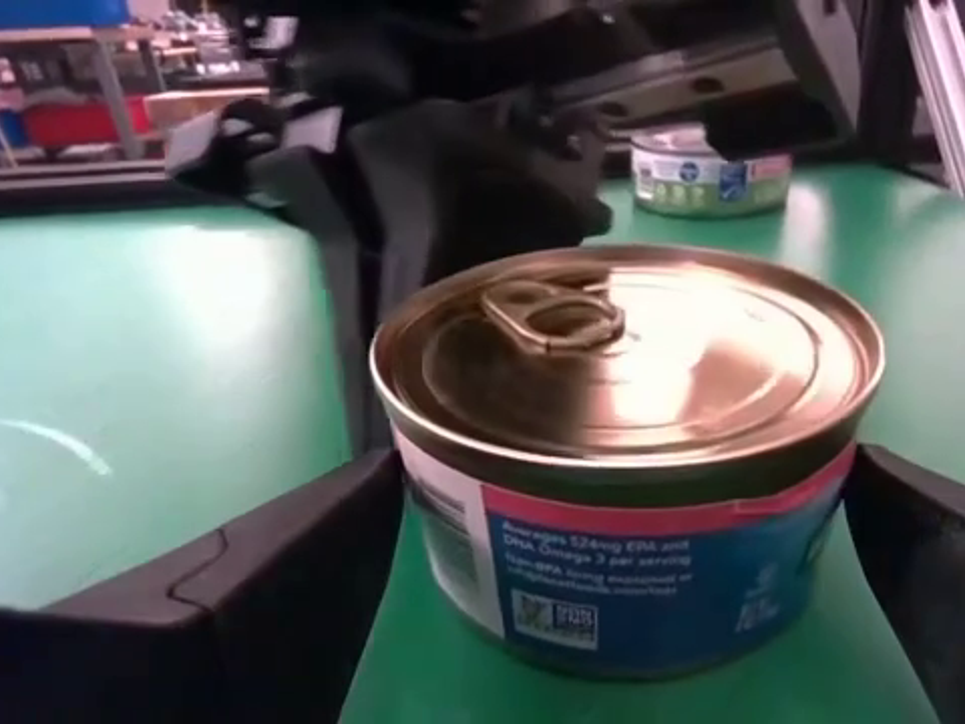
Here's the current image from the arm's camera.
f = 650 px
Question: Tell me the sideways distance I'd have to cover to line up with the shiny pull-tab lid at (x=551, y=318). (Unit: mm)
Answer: left 14 mm

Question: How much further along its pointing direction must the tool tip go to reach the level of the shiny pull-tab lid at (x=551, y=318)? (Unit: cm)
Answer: 2.2 cm

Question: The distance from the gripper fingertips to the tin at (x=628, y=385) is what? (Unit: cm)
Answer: 1.8 cm

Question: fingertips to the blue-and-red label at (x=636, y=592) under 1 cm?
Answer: no

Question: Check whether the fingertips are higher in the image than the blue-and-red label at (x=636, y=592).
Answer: yes

